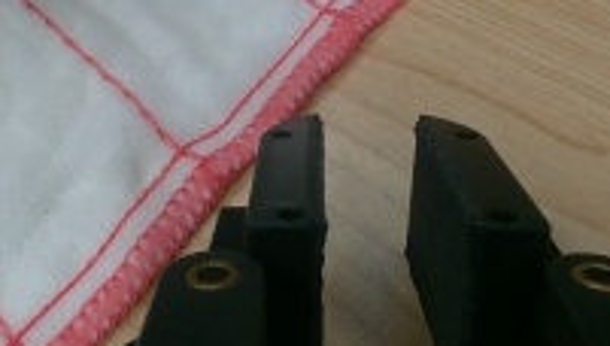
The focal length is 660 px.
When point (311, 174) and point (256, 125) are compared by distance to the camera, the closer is point (311, 174).
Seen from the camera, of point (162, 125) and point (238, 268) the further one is point (162, 125).
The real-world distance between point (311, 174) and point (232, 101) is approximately 2 inches.
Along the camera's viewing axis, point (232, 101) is 6 inches out.
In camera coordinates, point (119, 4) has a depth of 6 inches.
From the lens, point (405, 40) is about 6 inches away.
